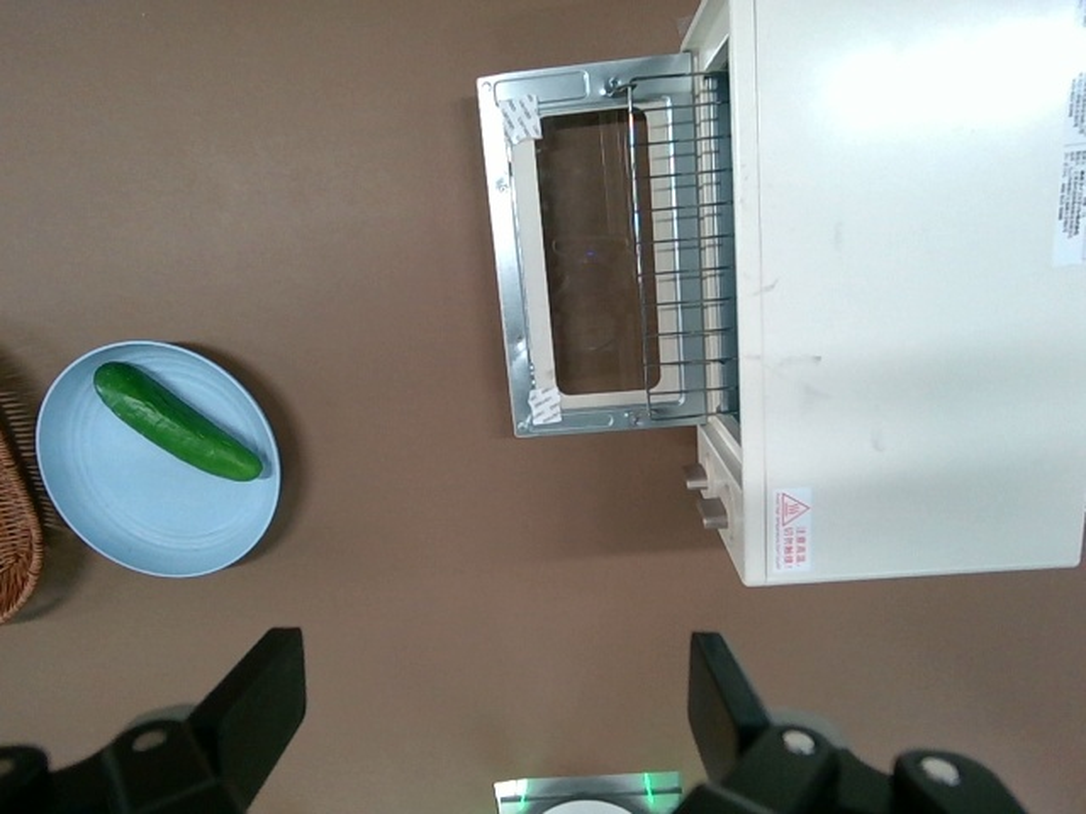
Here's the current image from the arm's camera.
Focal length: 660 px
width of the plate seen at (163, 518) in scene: 22.5 centimetres
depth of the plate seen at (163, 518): 62.2 centimetres
